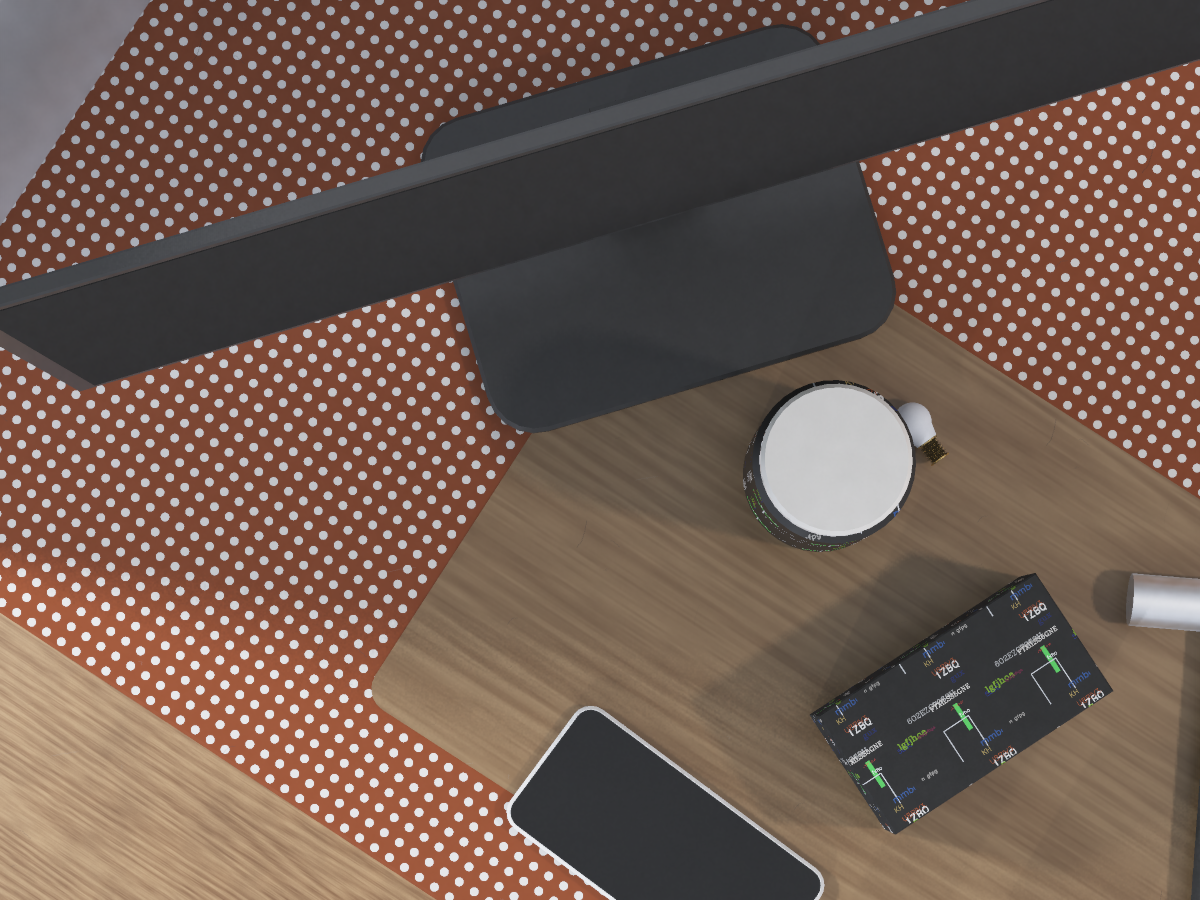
Find the depth of the phone at (648,823).
197 centimetres.

What's the distance from my viewpoint to the box at (961,703)?
191 centimetres.

What distance separates the jar at (829,466) from the camera?
184 centimetres.

Estimate the distance between the camera and the surface at (1125,749).
198 centimetres.

How far into the scene is the bulb at (922,431), counting from the camera?
197 centimetres.

